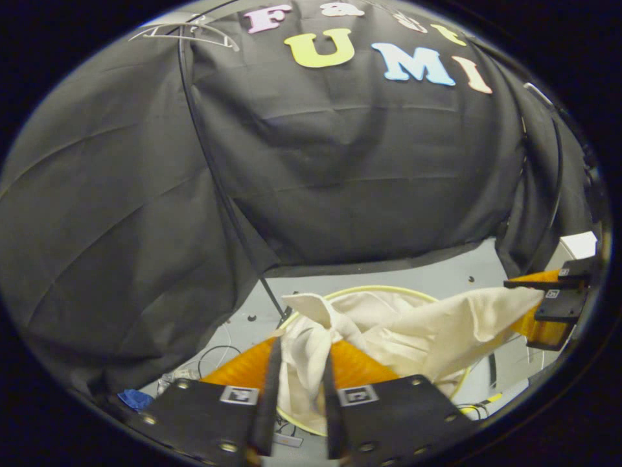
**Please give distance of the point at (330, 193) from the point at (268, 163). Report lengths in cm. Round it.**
Just about 31 cm.

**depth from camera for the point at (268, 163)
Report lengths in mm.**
Depth: 835 mm.

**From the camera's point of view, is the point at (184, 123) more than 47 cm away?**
yep

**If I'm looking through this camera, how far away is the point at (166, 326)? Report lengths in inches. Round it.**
I'd say 26 in.

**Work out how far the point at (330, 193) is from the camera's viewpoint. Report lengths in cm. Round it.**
I'd say 91 cm.

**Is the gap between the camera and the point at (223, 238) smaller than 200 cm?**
yep

